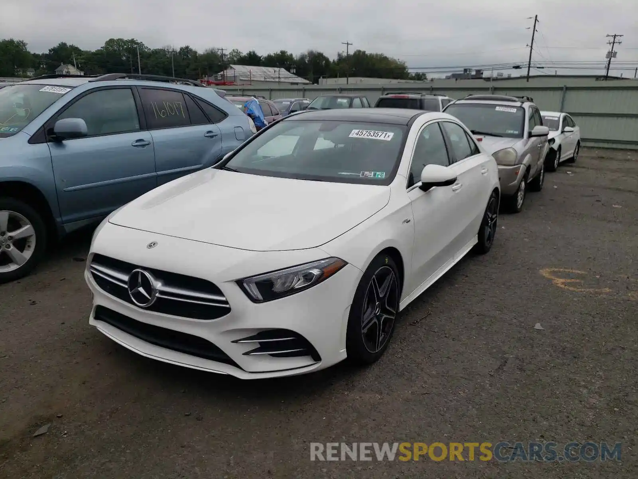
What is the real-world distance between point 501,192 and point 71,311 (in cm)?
623

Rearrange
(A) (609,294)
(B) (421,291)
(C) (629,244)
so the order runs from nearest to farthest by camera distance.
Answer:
(B) (421,291)
(A) (609,294)
(C) (629,244)

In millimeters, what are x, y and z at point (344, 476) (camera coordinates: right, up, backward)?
(124, -1143, -2422)

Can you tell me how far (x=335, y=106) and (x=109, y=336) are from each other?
13.5 m

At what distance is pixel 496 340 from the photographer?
12.5ft

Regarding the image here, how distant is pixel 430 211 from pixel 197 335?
2.08 m

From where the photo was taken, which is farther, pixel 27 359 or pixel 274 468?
pixel 27 359

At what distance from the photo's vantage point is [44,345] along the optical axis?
3525 mm

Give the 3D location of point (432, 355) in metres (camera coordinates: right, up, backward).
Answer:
(0.81, -0.83, -3.55)

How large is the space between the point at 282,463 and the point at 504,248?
181 inches

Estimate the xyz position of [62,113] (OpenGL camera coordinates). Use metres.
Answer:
(-2.51, 1.23, -4.90)

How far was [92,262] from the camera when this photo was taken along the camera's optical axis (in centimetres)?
318

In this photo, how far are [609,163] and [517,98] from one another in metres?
7.33

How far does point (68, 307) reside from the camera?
13.6ft

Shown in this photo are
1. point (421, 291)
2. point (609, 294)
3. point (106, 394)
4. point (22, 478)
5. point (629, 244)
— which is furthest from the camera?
point (629, 244)

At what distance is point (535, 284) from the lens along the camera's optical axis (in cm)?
500

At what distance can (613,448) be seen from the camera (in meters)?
2.67

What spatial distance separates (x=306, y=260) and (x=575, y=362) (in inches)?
85.7

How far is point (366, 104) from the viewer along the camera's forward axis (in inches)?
659

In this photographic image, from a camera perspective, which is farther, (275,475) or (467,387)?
(467,387)

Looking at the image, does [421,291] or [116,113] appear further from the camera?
[116,113]

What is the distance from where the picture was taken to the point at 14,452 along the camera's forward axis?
8.21 ft

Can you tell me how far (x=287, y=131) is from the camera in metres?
4.52
